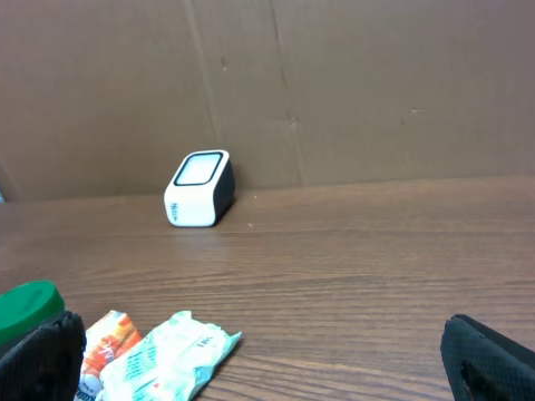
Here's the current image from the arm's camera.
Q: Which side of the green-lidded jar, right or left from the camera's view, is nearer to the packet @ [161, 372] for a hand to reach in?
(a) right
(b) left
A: (a)
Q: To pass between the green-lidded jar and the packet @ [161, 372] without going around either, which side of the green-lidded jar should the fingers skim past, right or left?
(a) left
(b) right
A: (b)
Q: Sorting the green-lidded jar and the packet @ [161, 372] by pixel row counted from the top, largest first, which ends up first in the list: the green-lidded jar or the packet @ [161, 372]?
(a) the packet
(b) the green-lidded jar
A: (a)
